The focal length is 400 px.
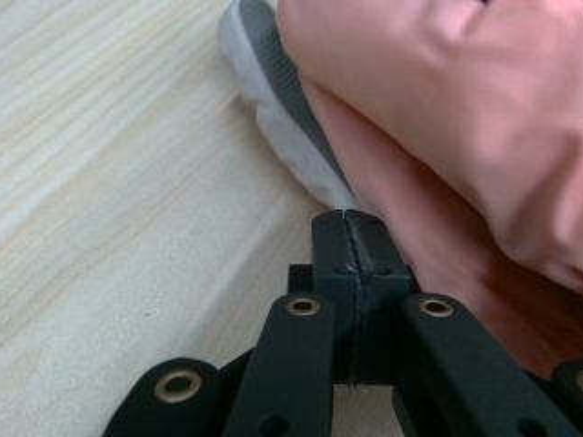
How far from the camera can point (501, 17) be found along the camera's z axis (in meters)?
0.098

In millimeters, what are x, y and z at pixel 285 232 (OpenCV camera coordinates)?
(-2, 5, 132)

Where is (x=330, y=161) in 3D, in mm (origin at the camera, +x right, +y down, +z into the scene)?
(11, -16, 111)

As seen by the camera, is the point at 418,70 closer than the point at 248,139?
Yes

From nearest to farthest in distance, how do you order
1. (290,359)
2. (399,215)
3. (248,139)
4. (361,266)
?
(290,359) < (361,266) < (399,215) < (248,139)

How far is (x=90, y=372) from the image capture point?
10.8 cm

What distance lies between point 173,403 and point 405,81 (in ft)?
0.296

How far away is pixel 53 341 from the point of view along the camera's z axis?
4.33 inches

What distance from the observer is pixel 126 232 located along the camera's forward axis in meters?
0.126

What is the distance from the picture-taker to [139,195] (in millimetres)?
132

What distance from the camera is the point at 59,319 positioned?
0.370 feet

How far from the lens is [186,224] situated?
129 millimetres

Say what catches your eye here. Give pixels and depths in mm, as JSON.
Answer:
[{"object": "glove", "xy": [509, 119], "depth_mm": 96}]

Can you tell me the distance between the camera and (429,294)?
7.4cm

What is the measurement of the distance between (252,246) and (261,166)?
0.031 metres

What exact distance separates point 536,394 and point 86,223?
124 millimetres

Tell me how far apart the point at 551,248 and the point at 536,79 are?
0.044 m

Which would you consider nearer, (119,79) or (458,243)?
(458,243)
